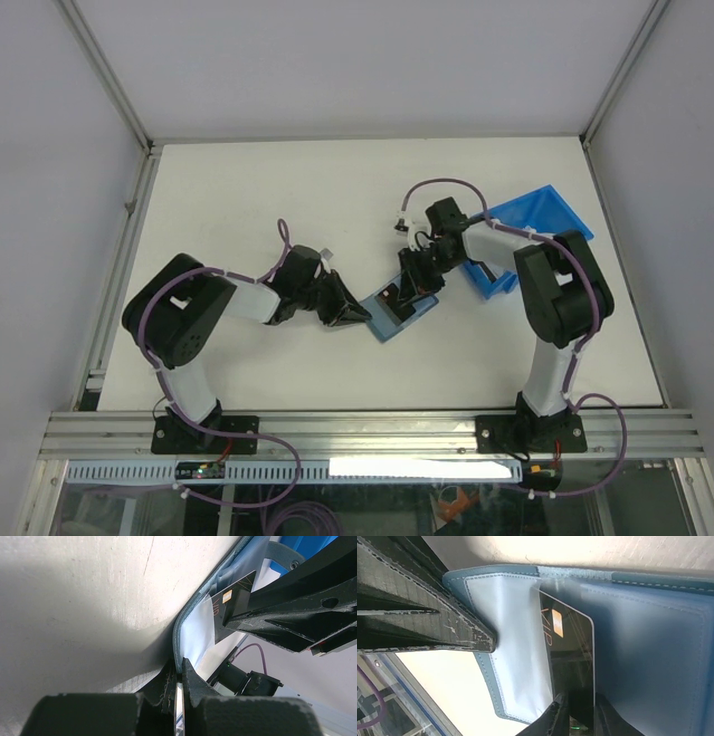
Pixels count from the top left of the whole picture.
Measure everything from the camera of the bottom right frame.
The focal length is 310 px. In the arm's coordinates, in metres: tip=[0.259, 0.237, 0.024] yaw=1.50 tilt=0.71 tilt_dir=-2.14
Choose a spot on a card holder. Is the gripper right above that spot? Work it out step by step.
Card holder: at (681, 654)
Where the gripper would land: (579, 697)
Offset right in the image ≈ 0.042 m
Offset up in the image ≈ 0.036 m
Image right, in the arm's axes = (cos(yaw), sin(yaw)) = (cos(1.50), sin(1.50)) = (0.071, 0.997)
Image up, in the arm's axes = (-sin(yaw), cos(yaw)) = (-0.997, 0.071)
Move = offset right × image right + offset up × image up = 0.042 × (0.071, 0.997) + 0.036 × (-0.997, 0.071) = (-0.033, 0.044) m
New position = tip + move = (0.259, 0.237) + (-0.033, 0.044) = (0.226, 0.281) m
Length of the move = √((-0.033)² + 0.044²) = 0.055 m
Lined up (within 0.02 m)? 0.055 ≥ 0.02, so no
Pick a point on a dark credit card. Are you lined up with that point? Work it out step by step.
Dark credit card: at (574, 668)
Where the gripper would land: (579, 697)
Offset right in the image ≈ -0.002 m
Offset up in the image ≈ 0.017 m
Image right, in the arm's axes = (cos(yaw), sin(yaw)) = (cos(1.50), sin(1.50)) = (0.071, 0.997)
Image up, in the arm's axes = (-sin(yaw), cos(yaw)) = (-0.997, 0.071)
Move = offset right × image right + offset up × image up = -0.002 × (0.071, 0.997) + 0.017 × (-0.997, 0.071) = (-0.017, -0.001) m
New position = tip + move = (0.259, 0.237) + (-0.017, -0.001) = (0.242, 0.236) m
Length of the move = √((-0.017)² + (-0.001)²) = 0.017 m
Lined up (within 0.02 m)? 0.017 < 0.02, so yes
